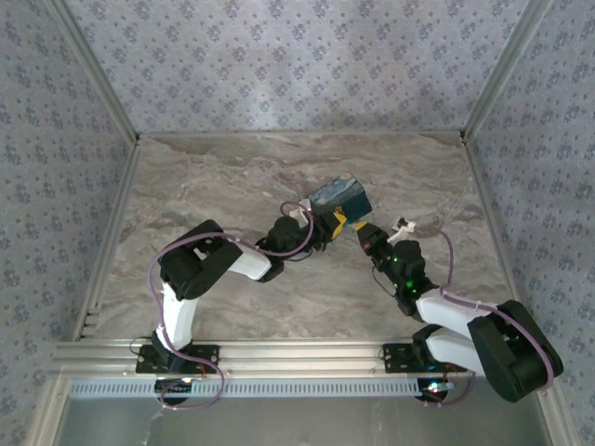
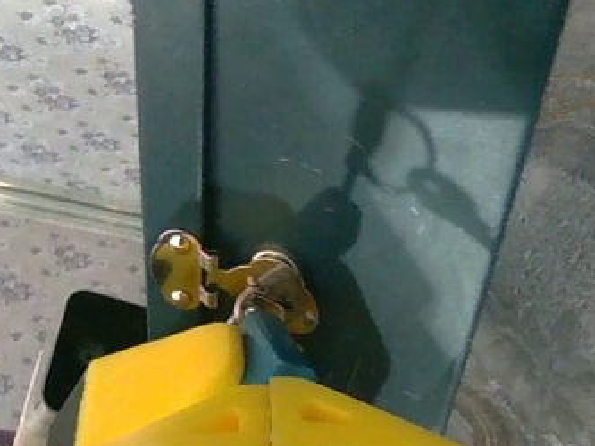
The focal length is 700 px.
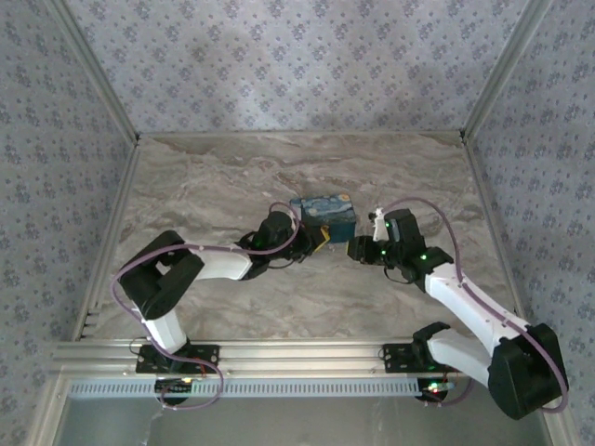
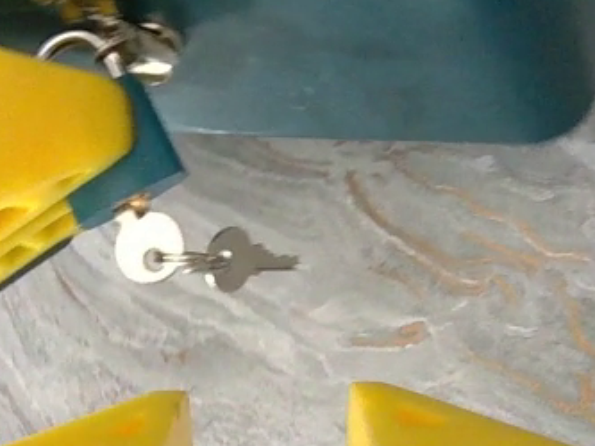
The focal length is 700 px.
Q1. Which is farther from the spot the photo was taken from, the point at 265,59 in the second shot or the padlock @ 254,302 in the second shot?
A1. The padlock @ 254,302 in the second shot

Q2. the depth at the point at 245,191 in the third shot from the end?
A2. 14.4 cm

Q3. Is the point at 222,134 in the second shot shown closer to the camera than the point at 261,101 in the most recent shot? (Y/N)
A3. Y

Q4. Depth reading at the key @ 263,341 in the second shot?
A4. 13.3 cm

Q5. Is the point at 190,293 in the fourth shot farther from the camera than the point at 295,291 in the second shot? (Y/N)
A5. Y

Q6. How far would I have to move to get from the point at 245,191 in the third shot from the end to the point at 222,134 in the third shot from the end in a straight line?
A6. 1.4 cm

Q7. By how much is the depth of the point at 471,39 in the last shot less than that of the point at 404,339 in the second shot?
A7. 4.3 cm

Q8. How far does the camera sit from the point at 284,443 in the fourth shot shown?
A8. 22.1 cm

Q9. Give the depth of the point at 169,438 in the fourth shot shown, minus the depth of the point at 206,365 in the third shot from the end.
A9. -5.5 cm

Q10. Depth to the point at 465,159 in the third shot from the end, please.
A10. 12.2 cm

